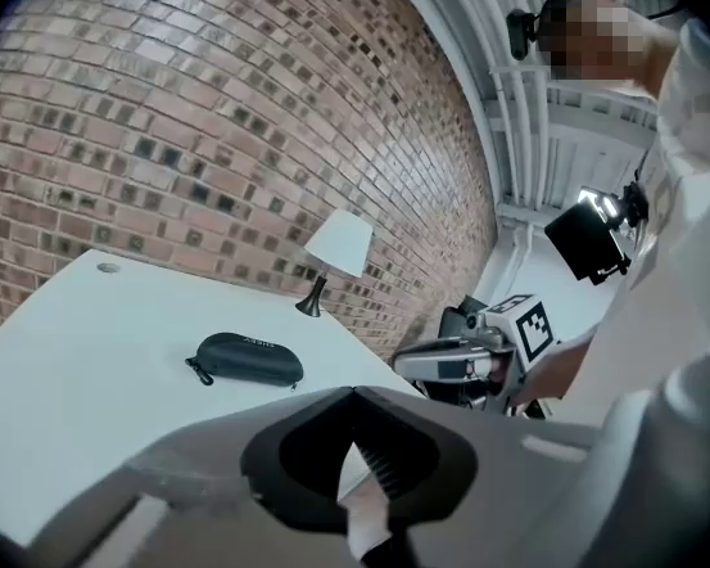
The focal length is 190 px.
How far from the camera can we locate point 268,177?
0.51m

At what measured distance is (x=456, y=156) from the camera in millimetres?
1090

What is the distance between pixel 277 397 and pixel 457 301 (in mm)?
2408

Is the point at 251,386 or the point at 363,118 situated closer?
the point at 251,386

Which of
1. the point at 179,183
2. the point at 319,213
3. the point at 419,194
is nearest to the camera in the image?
the point at 179,183

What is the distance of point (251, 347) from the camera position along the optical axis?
0.837 ft

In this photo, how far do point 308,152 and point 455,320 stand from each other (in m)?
1.44

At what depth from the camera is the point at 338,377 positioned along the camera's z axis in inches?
15.36

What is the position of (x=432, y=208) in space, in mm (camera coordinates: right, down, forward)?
(476, -464, 1121)

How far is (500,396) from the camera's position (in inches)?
6.50

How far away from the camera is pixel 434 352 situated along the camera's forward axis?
0.19 m

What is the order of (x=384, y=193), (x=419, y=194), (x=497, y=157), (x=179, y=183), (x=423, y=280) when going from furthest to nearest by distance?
1. (x=497, y=157)
2. (x=423, y=280)
3. (x=419, y=194)
4. (x=384, y=193)
5. (x=179, y=183)

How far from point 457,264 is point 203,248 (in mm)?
1919

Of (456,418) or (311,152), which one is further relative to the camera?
(311,152)

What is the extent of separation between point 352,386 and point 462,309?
1330 mm

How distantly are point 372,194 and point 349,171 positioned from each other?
0.508ft

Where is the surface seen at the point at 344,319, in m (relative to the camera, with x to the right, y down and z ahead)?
(-0.052, 0.182, 0.985)

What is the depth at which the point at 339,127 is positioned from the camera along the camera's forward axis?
575mm

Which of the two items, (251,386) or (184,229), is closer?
(251,386)

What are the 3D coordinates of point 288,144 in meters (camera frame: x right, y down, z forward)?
(-0.199, -0.428, 0.502)

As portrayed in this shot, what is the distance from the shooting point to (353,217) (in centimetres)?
57.2

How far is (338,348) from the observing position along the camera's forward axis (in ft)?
1.69

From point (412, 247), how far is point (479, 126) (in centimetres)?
119.3
